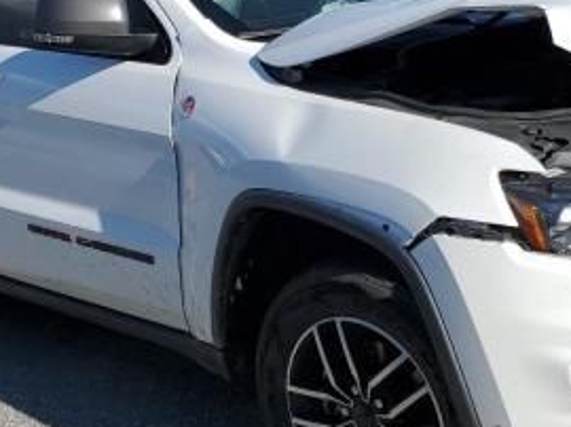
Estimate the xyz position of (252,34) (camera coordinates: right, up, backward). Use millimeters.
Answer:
(-101, 551, -3365)

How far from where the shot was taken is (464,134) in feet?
8.80

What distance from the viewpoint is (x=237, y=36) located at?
131 inches

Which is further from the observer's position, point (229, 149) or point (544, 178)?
point (229, 149)

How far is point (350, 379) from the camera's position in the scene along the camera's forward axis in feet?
9.81

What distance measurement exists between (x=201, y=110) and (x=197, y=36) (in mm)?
264

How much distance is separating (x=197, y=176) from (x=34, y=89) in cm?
85

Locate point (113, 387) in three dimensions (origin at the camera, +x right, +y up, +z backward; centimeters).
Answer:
(-68, -69, -430)

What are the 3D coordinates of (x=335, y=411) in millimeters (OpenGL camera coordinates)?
(138, -551, -3056)

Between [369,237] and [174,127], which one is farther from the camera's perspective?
[174,127]

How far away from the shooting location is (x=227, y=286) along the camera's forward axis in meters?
3.24

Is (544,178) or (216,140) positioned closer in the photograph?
(544,178)

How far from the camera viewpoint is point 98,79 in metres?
3.54

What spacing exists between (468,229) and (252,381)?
1191 mm

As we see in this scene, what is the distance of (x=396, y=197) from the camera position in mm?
2690

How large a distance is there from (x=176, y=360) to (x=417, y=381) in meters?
1.89

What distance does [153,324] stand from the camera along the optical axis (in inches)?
142

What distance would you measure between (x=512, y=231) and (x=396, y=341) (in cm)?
45

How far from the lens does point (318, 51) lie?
3.00 meters

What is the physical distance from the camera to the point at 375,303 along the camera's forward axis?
2821mm

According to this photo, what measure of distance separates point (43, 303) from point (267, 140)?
4.72 feet
